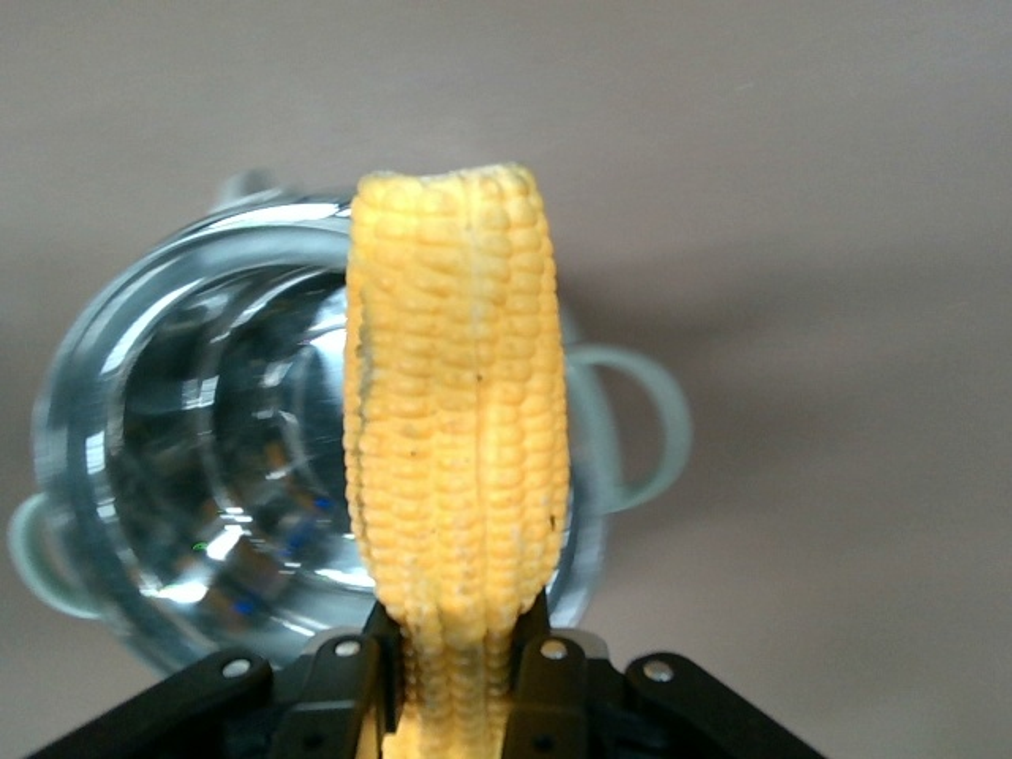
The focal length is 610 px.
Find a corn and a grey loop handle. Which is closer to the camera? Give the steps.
Corn: pixel (454, 375), depth ≈ 11.4 cm
Grey loop handle: pixel (634, 364), depth ≈ 36.7 cm
Depths: 11.4 < 36.7
Closer to the camera: corn
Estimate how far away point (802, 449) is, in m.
0.373
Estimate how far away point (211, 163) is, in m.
0.354
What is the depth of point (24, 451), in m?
0.412
